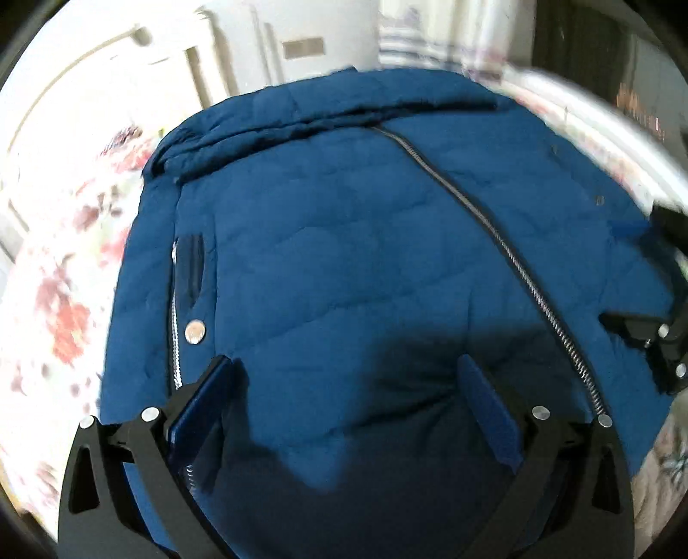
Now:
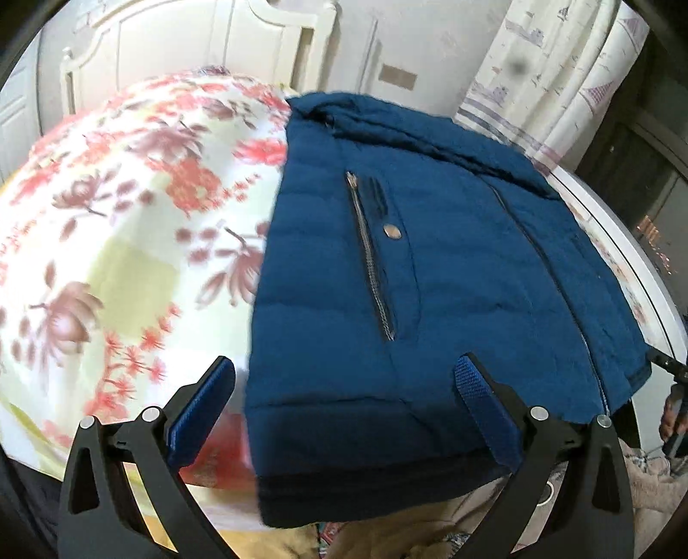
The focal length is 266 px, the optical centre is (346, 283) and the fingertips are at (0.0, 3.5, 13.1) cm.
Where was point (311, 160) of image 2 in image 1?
[138, 249]
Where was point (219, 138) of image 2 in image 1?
[85, 256]
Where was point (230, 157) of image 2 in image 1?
[96, 273]
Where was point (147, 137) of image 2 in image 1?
[35, 299]
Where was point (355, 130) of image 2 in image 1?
[190, 168]
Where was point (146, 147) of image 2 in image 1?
[37, 311]
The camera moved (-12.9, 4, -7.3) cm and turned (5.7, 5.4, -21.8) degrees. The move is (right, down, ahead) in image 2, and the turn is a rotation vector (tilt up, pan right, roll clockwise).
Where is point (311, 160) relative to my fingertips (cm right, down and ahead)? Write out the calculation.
In image 1: (138, 249)
Lens distortion: too large to triangulate
Depth by eye: about 22.9 cm
Right of the camera: about -3.2 cm
Down from the camera: about -11.5 cm
Offset = (right, down, depth) - fingertips = (-3.2, -11.5, 22.9) - (0.0, 3.5, 13.1) = (-3.2, -15.0, 9.8) cm
Would closing now pinch that exact spot? no
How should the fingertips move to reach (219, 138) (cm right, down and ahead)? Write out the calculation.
In image 1: (85, 256)
Lens distortion: too large to triangulate
Depth by eye: about 22.8 cm
Right of the camera: about -13.5 cm
Down from the camera: about -15.5 cm
Offset = (right, down, depth) - fingertips = (-13.5, -15.5, 22.8) - (0.0, 3.5, 13.1) = (-13.5, -19.0, 9.7) cm
Would closing now pinch that exact spot? no
